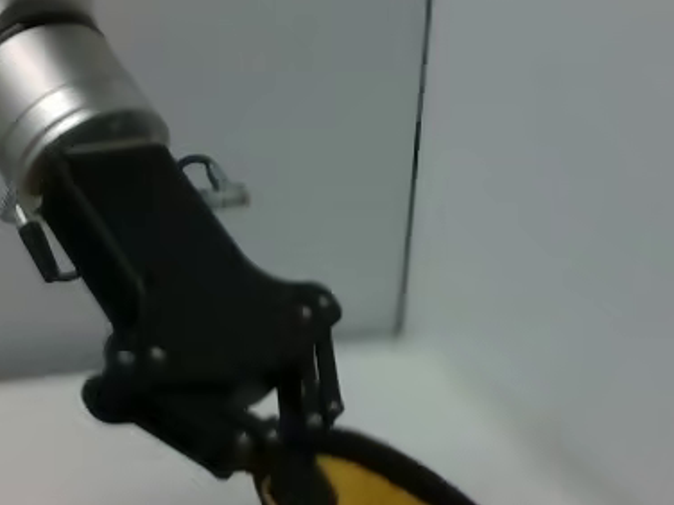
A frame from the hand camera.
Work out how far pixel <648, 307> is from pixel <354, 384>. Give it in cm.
They're about 22.2 cm apart.
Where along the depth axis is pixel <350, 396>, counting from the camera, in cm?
Looks like 77.1 cm.
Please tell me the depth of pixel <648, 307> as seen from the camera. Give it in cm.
Around 67.1 cm.
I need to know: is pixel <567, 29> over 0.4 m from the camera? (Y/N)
Y
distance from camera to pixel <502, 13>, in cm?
About 76.2 cm from the camera.
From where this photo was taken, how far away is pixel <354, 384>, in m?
The depth is 0.785 m.
